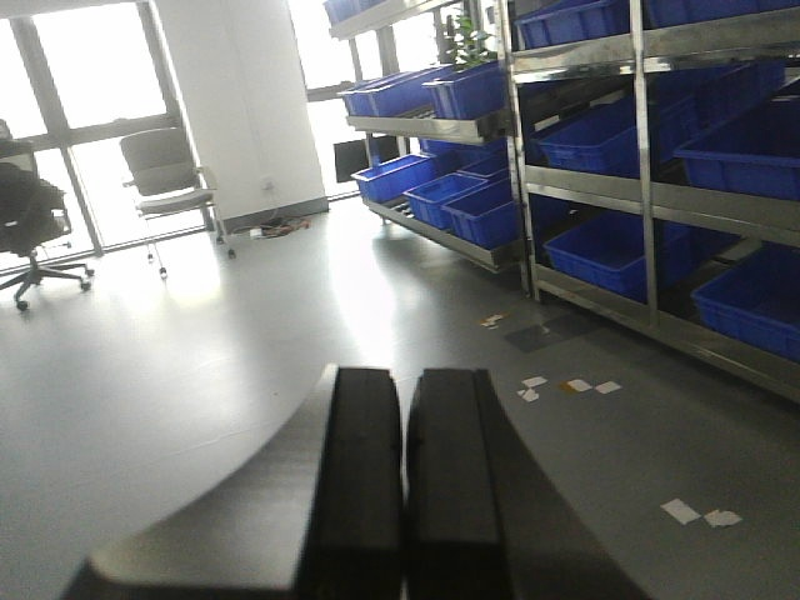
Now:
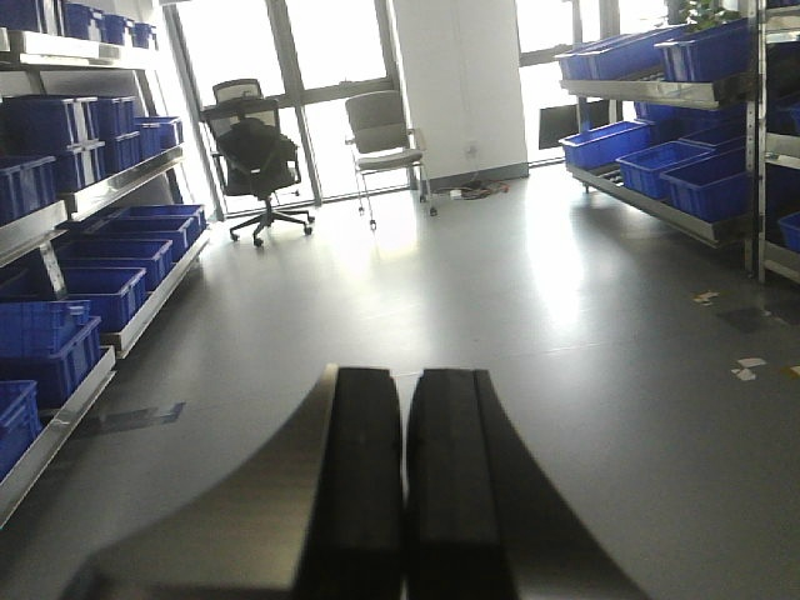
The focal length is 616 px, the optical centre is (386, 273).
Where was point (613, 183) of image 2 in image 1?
[404, 215]
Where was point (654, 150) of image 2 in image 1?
[437, 182]
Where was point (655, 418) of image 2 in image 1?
hidden
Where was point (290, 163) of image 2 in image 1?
[56, 211]
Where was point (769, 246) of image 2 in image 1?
[539, 268]
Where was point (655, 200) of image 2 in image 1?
[442, 230]
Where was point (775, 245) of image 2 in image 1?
[544, 267]
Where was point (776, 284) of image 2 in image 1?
[550, 302]
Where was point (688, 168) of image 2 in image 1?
[465, 199]
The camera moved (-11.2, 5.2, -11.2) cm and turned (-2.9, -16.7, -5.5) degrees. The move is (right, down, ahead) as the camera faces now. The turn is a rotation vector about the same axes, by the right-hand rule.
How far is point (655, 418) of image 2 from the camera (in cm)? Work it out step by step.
In image 1: hidden, so can't triangulate
Depth by eye: about 168.9 cm
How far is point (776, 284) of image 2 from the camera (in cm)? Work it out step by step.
In image 1: (550, 302)
Lens distortion: small
Without the rotation = (550, 302) rotated by (2.9, 16.7, 5.5) degrees = (762, 299)
Shift in y = 299 - 284 = 15 px
Pixels from centre = 299 - 273 = 26 px
Depth = (focal length * move down - pixels from centre * move ahead) / shift = (616 * 5.2 - 26 * (-11.2)) / 15 = (3203.2 - (-291.2)) / 15 = 3494.4 / 15 = 233.0 cm
